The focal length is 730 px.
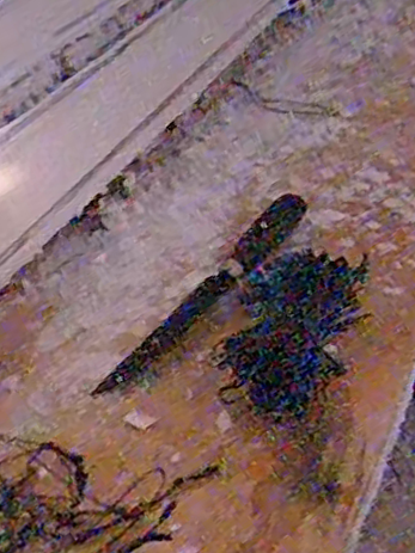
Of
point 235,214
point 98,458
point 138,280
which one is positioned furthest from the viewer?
point 235,214

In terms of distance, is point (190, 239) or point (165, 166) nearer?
point (190, 239)

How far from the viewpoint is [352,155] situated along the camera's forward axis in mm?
782

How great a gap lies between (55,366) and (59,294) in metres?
0.080

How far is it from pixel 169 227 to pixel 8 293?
6.48 inches

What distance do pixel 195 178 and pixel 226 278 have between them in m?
0.178

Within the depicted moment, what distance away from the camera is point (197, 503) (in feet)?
1.457

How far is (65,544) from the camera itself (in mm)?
414

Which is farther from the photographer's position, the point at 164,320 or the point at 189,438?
the point at 164,320

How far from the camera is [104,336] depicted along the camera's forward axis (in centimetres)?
57.2

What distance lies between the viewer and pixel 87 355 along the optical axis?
21.88 inches

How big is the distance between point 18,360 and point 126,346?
8.2cm

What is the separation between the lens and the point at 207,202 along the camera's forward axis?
71.2 centimetres

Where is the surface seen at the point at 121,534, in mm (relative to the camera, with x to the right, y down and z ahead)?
(-51, 152, 424)

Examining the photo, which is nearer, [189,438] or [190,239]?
[189,438]

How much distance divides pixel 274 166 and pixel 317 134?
0.098 m

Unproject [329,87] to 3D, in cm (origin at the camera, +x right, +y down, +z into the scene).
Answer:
(15.5, -24.0, 95.2)

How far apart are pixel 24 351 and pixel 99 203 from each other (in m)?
0.188

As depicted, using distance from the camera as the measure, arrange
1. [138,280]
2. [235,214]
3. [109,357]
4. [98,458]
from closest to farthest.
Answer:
1. [98,458]
2. [109,357]
3. [138,280]
4. [235,214]

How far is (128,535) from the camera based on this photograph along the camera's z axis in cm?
42.4

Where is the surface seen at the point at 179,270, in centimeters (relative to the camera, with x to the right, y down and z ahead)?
(-2.4, -0.5, 63.4)

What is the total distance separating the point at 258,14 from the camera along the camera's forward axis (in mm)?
1026

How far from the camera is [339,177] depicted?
763 mm
